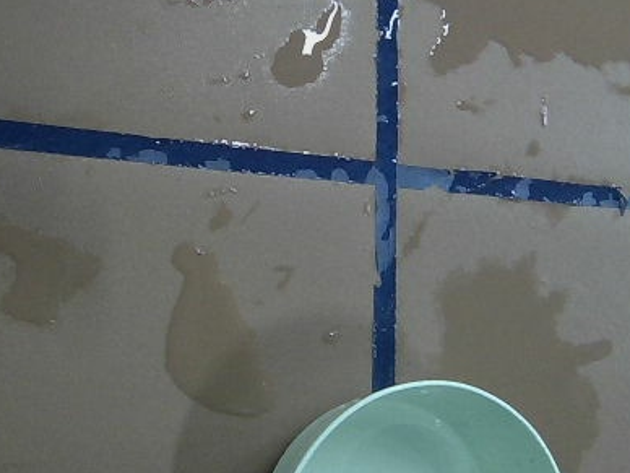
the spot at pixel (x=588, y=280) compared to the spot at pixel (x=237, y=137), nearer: The spot at pixel (x=237, y=137)
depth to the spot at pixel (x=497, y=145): 34 cm
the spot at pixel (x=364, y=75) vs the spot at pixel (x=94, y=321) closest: The spot at pixel (x=94, y=321)
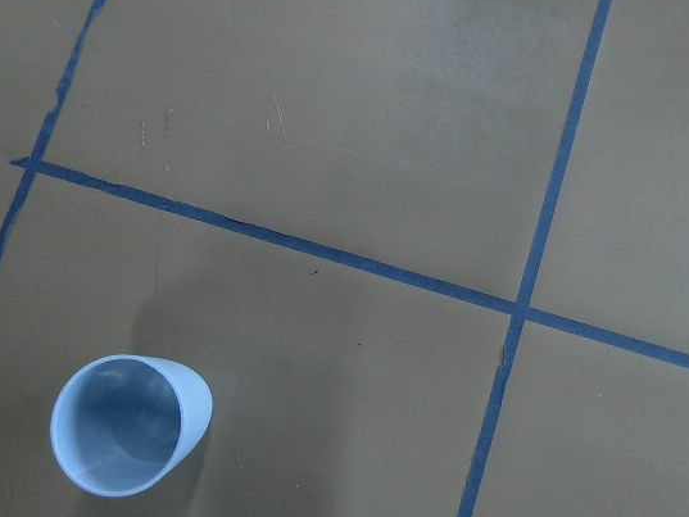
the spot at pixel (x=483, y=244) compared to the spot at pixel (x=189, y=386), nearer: The spot at pixel (x=189, y=386)
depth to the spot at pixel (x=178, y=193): 47 cm
